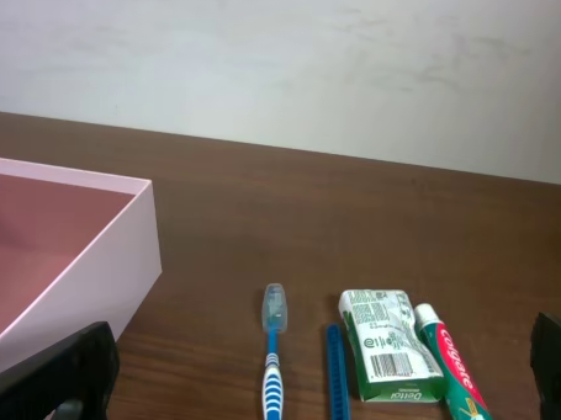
Pulling a string tight with the blue comb at <334, 350> as the anchor and the toothpaste tube at <464, 397> as the far end, which way does it stretch in the image, left or right?
Right.
Counting pixel columns from the left edge, does the blue comb at <334, 350> sit in a lower-numbered column than the toothpaste tube at <464, 397>?
Yes.
If rows were numbered upward starting from the bottom edge, which of the toothpaste tube at <464, 397> or the toothbrush at <275, 303> would be in a lower-numbered row?
The toothpaste tube.
